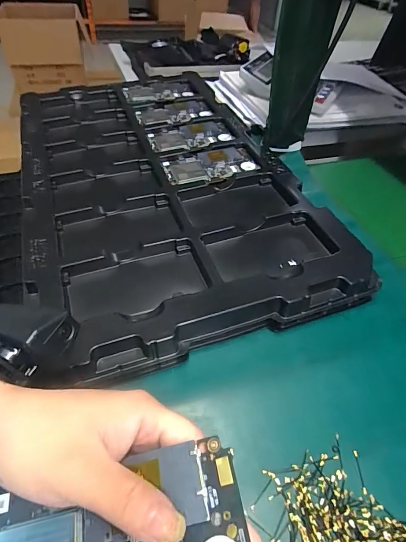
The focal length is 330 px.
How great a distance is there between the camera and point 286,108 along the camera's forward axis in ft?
1.526

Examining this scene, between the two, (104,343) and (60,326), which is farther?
(104,343)

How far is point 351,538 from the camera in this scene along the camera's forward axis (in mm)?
212

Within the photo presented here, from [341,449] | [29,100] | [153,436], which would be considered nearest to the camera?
[153,436]

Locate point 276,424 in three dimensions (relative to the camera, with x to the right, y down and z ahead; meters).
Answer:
(0.058, 0.120, 0.262)

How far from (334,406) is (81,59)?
6.177 ft

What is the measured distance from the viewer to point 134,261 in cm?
34.7

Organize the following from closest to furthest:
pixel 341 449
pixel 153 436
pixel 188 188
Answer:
pixel 153 436 → pixel 341 449 → pixel 188 188

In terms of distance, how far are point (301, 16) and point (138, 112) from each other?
277 millimetres

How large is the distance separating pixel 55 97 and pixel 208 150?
318mm

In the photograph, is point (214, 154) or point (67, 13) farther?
point (67, 13)

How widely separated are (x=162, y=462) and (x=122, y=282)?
216 millimetres

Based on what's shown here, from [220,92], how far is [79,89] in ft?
0.856

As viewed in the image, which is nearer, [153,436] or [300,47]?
[153,436]

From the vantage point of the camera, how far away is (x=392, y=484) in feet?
0.771

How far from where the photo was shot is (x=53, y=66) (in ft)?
5.204

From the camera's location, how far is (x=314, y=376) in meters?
0.287

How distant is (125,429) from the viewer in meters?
0.162

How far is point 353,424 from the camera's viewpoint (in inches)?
10.27

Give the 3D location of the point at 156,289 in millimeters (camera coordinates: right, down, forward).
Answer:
(-50, 20, 359)

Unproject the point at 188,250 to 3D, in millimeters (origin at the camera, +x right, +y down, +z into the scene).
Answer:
(-16, -21, 356)

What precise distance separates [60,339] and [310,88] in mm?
447

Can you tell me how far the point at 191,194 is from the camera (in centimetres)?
41.8
